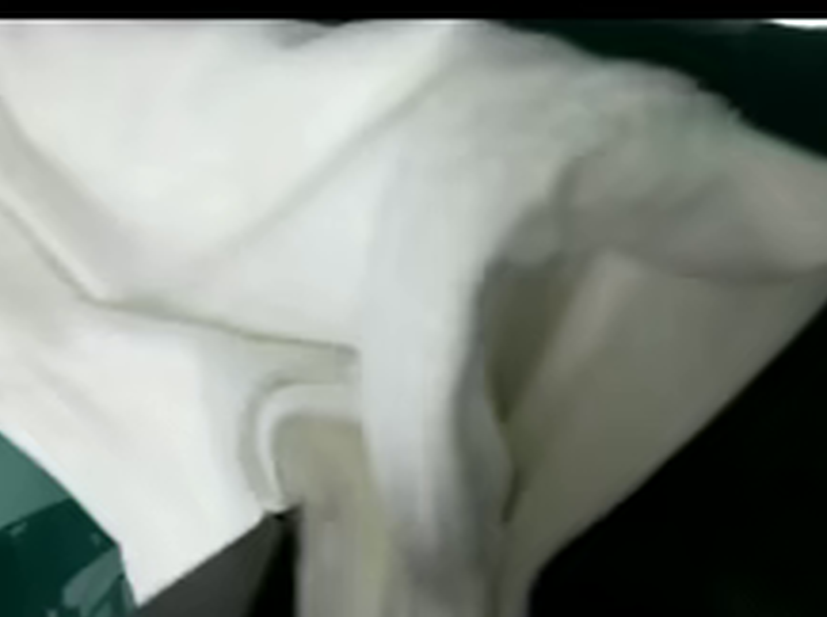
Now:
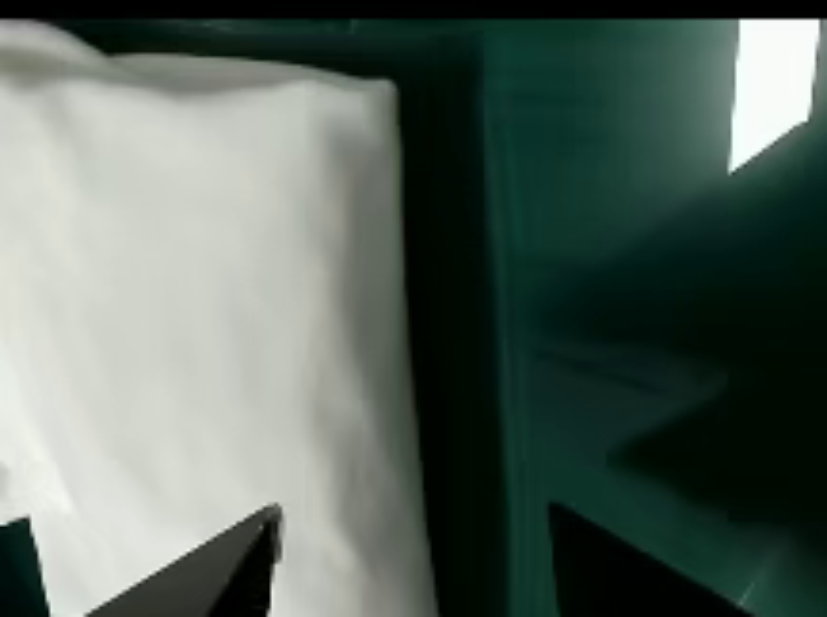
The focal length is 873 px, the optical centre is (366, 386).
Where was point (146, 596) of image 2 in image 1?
on the gripper
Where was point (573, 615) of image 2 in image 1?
on the gripper
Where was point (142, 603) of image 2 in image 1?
on the gripper
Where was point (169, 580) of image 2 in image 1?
on the gripper
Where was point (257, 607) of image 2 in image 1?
on the gripper
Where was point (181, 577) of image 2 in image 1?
on the gripper
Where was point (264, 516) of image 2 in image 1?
on the gripper
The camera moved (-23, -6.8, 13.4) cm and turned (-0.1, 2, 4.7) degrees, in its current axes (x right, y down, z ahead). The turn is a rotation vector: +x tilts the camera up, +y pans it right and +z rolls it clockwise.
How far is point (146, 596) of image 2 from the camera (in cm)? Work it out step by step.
Same point in image 1: it moves with the camera, so can't triangulate
Depth by eye: about 14.9 cm
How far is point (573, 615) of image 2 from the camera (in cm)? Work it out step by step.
Same point in image 1: it moves with the camera, so can't triangulate
Depth by eye: about 17.6 cm
